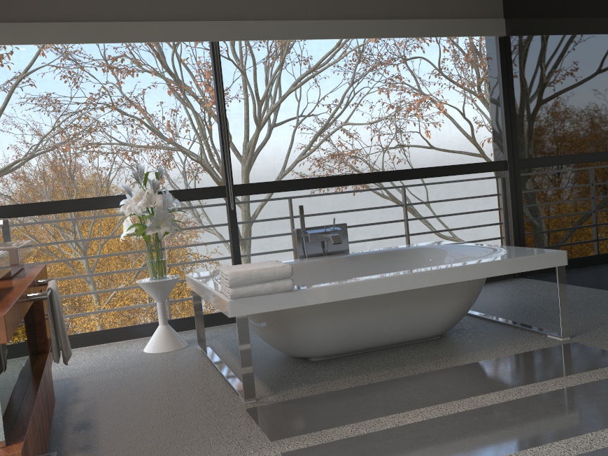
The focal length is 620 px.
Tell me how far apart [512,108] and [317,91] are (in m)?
2.18

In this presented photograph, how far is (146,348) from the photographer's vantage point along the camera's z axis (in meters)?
4.17

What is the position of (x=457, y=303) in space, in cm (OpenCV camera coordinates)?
(89, 44, 361)

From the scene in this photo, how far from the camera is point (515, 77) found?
551cm

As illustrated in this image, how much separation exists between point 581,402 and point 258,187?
2.95m

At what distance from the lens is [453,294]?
3.56 meters

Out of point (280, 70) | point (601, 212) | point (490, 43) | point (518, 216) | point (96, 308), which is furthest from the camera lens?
point (96, 308)

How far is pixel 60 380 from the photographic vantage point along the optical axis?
3651 millimetres

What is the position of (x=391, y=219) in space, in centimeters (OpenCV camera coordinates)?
(97, -10, 695)

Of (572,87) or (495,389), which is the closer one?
(495,389)

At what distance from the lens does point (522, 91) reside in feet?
17.9

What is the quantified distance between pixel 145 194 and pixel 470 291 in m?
2.14

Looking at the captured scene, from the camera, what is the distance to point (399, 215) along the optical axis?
6.96 m

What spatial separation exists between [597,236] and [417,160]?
8.65ft

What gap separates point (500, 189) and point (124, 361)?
7196 mm

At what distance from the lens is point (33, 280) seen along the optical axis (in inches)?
106

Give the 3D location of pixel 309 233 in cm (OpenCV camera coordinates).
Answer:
(4, 4, 441)

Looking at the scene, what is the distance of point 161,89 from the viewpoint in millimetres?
6455

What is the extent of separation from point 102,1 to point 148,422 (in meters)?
3.10

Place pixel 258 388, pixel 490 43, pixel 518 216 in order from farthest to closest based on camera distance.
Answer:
pixel 490 43, pixel 518 216, pixel 258 388

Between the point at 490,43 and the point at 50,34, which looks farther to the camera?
the point at 490,43

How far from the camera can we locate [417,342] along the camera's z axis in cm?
376

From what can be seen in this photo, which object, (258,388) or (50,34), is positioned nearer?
(258,388)
